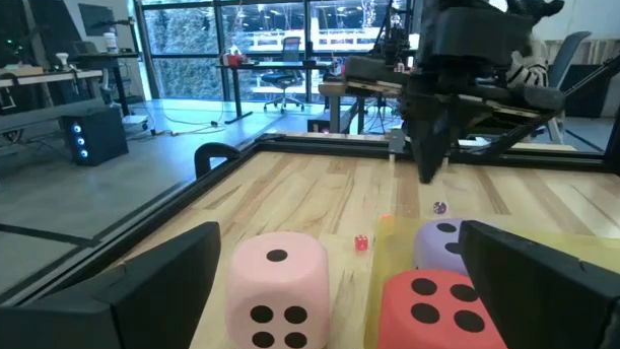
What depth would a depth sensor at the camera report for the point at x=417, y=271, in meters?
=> 0.25 m
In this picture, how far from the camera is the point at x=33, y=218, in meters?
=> 2.30 m
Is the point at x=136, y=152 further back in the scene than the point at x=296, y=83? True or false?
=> false
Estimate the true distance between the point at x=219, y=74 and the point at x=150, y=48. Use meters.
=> 1.16 m
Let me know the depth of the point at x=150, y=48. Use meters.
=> 4.96 m
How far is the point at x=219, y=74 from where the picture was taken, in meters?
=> 4.86 m
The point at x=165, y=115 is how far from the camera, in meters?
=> 5.02 m
